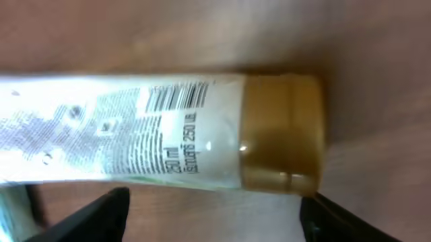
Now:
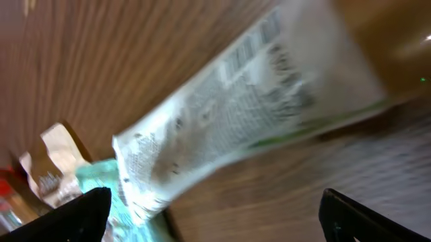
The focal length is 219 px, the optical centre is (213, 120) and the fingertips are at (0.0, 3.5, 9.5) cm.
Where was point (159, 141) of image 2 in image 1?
[41, 115]
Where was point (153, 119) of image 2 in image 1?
[46, 85]
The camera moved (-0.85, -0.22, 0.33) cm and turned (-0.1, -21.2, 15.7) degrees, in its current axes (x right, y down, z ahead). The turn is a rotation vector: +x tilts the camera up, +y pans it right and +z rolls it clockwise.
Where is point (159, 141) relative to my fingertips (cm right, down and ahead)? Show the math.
In image 1: (41, 115)
Lens distortion: too large to triangulate
Depth by eye ≈ 13.9 cm
Right of the camera = (x - centre x) × depth / focal length = (159 - 213) × 13.9 / 219 = -3.4 cm
Down from the camera = (y - centre y) × depth / focal length = (141 - 120) × 13.9 / 219 = 1.3 cm
From the fingertips = (right, down, depth) - fingertips = (-3.4, 1.3, 13.9) - (0.0, 3.5, 9.5) = (-3.4, -2.2, 4.4) cm
Would the fingertips close on that exact spot? no
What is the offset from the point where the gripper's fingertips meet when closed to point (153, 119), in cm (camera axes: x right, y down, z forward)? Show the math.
In image 1: (46, 85)
Lens distortion: too large to triangulate
Depth by eye ≈ 14.2 cm
Right of the camera = (x - centre x) × depth / focal length = (153 - 213) × 14.2 / 219 = -3.9 cm
Down from the camera = (y - centre y) × depth / focal length = (119 - 120) × 14.2 / 219 = -0.1 cm
From the fingertips = (right, down, depth) - fingertips = (-3.9, -0.1, 14.2) - (0.0, 3.5, 9.5) = (-3.9, -3.6, 4.7) cm
Would the fingertips close on that exact spot? no
